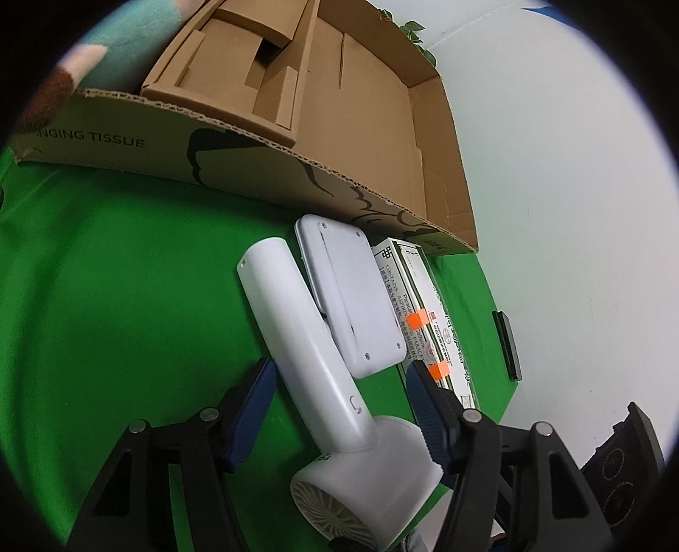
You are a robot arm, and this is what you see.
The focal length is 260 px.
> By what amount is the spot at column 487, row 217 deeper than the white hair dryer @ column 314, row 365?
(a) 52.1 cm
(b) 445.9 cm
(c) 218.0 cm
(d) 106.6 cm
(a)
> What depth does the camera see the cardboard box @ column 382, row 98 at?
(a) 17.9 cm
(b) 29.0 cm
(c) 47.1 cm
(b)
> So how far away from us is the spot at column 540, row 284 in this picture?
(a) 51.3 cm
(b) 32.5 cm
(a)
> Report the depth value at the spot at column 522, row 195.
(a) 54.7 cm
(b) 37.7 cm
(a)
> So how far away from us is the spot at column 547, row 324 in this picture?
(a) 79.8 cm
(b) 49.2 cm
(b)
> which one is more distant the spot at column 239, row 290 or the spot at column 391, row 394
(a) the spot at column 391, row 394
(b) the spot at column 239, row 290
(a)
